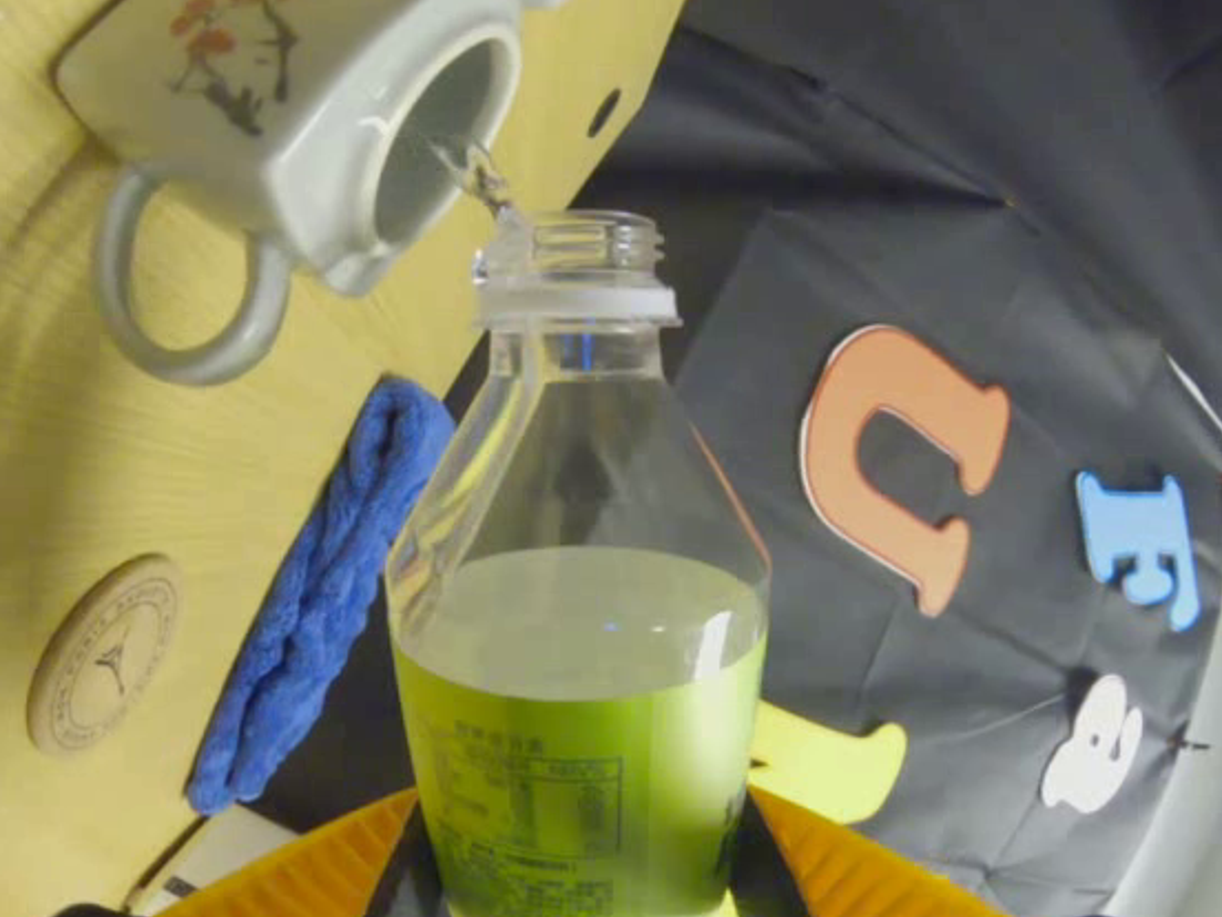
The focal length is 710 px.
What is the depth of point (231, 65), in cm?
6.5
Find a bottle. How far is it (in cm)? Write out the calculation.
Pixel: (581, 568)
Edge pixels: (388, 612), (762, 653)
Size in the image = sqrt((762 - 388)**2 + (653 - 612)**2) = 376 px
Physical size ~ 5.7 cm
Distance = focal length * physical size / size in the image = 710 * 5.7 / 376 = 10.8 cm
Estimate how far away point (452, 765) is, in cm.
10.2
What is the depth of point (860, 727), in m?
0.733
